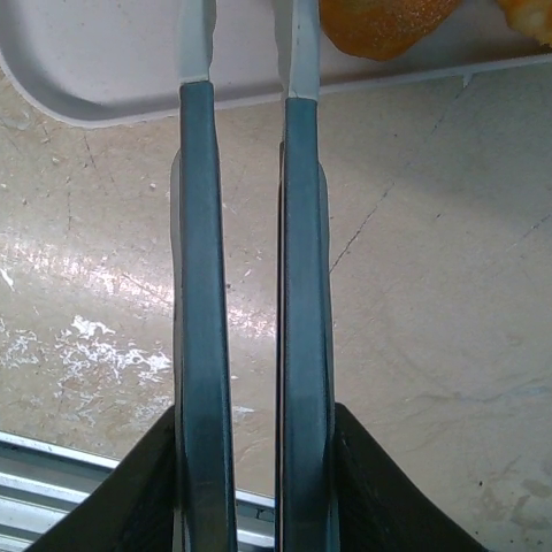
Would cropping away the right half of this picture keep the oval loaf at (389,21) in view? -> no
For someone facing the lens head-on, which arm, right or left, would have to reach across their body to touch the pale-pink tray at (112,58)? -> left
